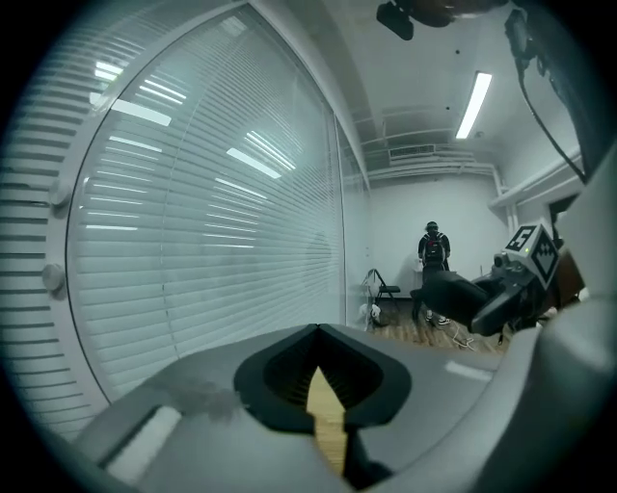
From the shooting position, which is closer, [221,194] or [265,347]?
[265,347]

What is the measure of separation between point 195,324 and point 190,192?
0.832 ft

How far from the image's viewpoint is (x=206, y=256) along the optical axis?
0.25 metres

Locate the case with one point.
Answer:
(461,297)

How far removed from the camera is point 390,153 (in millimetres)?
2757

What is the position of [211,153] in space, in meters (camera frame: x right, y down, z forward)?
(-0.216, -0.202, 0.246)

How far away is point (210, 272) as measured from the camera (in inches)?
10.19

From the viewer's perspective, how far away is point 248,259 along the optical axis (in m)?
0.34

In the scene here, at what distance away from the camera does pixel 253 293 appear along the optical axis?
0.35 metres

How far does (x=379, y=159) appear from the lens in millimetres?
2886

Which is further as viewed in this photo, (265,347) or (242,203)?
(242,203)

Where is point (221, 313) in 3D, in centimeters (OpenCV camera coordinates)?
(-19.6, 14.5, 27.0)

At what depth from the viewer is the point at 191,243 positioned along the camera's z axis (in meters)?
0.23

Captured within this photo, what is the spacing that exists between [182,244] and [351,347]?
0.30 m

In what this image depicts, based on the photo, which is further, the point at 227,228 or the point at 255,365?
the point at 227,228

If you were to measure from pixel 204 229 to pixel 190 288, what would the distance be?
0.12 metres

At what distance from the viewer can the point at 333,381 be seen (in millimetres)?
78

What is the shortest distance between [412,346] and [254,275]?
0.36 metres
